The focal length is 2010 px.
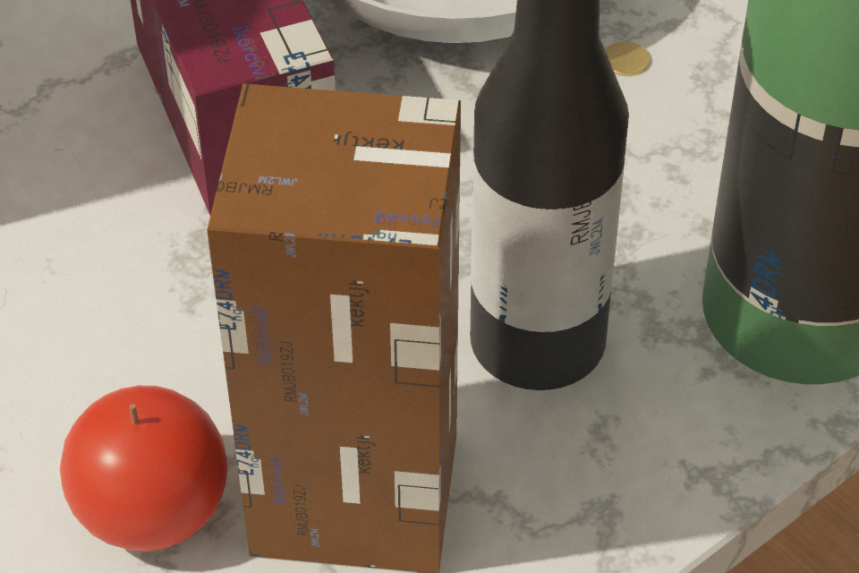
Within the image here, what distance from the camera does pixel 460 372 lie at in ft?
2.866

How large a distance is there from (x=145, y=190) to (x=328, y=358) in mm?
266

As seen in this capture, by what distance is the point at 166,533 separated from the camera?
2.573 feet

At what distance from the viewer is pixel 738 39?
1.010 meters

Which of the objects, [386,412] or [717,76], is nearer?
[386,412]

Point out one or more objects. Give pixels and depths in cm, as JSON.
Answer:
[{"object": "box", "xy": [341, 321], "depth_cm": 69.1}]

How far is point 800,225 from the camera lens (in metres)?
0.796

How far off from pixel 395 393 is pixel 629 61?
33.5 centimetres

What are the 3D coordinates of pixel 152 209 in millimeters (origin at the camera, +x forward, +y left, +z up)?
(936, 129, 36)

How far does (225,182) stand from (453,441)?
0.199 metres

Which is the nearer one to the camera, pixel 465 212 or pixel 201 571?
pixel 201 571

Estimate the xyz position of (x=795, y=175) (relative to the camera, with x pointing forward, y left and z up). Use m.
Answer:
(0.779, -0.142, 0.043)

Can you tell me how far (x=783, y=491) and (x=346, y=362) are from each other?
0.732ft

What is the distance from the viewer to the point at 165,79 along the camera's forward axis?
37.16 inches

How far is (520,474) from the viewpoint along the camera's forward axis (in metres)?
0.839

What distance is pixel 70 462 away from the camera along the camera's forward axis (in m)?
0.784

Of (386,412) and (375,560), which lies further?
(375,560)

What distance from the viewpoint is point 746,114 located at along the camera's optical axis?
30.92 inches
